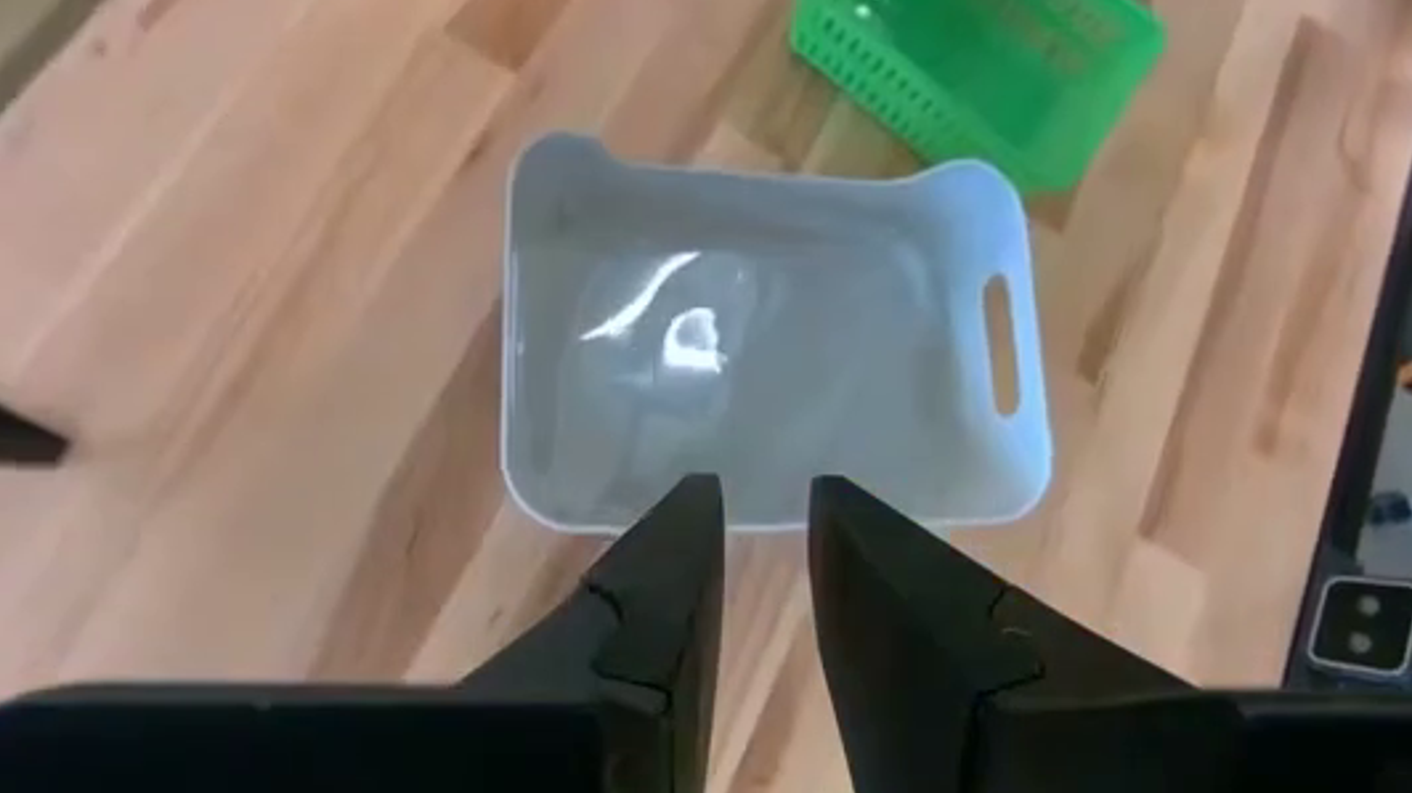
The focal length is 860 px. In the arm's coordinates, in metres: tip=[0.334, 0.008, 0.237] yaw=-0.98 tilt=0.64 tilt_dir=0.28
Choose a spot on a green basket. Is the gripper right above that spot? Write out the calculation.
Green basket: at (988, 43)
Going straight down, the gripper lands at: (594, 570)
Offset right in the picture ≈ 0.198 m
Offset up in the picture ≈ 0.268 m
Picture right, in the arm's axes = (cos(yaw), sin(yaw)) = (cos(-0.98), sin(-0.98)) = (0.557, -0.830)
Picture up, in the arm's axes = (-sin(yaw), cos(yaw)) = (0.830, 0.557)
Move = offset right × picture right + offset up × picture up = 0.198 × (0.557, -0.830) + 0.268 × (0.830, 0.557) = (0.333, -0.015) m
Goal = tip + move = (0.334, 0.008) + (0.333, -0.015) = (0.667, -0.007) m
Distance to move = √(0.333² + (-0.015)²) = 0.333 m
Lined up (within 0.02 m)? 0.333 ≥ 0.02, so no
